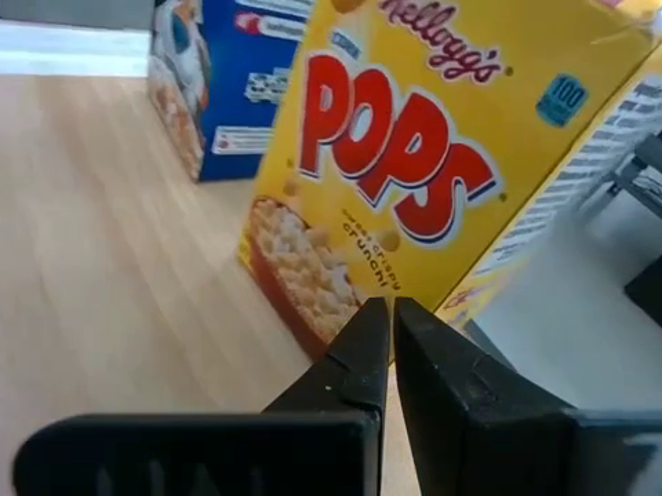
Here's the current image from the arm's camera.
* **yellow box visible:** yes
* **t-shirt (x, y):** not found
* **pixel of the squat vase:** no squat vase in view
